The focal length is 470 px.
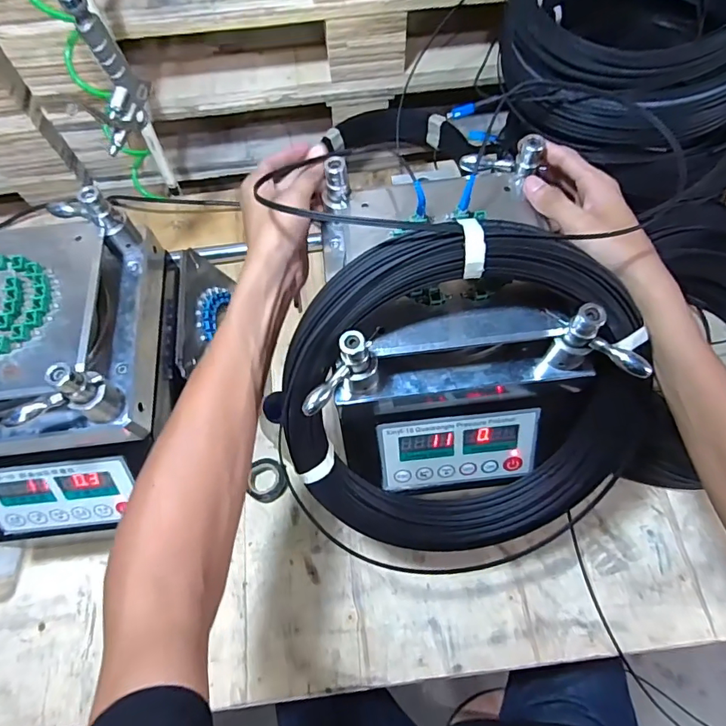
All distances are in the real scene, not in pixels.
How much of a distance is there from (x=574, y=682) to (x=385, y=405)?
433 millimetres

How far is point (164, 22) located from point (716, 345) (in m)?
0.884

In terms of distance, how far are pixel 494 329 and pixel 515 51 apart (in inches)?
16.58

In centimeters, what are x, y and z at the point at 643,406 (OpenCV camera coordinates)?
(24.8, 3.9, 41.0)

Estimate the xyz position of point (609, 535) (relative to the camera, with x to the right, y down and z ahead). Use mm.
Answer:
(295, 207, 549)

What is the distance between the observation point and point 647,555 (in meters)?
0.539

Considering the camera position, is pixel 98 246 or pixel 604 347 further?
pixel 98 246

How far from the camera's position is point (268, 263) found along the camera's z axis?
38.7cm

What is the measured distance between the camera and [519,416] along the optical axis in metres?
0.435

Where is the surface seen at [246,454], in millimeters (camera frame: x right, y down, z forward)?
(-88, 69, 353)

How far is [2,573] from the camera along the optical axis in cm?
56.1

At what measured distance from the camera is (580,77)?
0.539m

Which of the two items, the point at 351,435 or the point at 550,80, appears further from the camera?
the point at 550,80

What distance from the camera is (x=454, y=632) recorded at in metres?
0.520

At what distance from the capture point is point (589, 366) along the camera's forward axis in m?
0.388

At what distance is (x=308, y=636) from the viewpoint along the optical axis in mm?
528

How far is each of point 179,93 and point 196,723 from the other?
85.5 centimetres

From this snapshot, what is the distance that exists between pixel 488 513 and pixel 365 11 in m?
0.704

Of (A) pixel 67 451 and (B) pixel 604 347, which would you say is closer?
(B) pixel 604 347

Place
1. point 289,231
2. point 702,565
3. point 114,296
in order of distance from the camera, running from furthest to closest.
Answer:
point 702,565
point 114,296
point 289,231

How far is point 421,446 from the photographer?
1.479 feet

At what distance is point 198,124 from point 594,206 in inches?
32.21

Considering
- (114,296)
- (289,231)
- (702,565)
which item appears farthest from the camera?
(702,565)
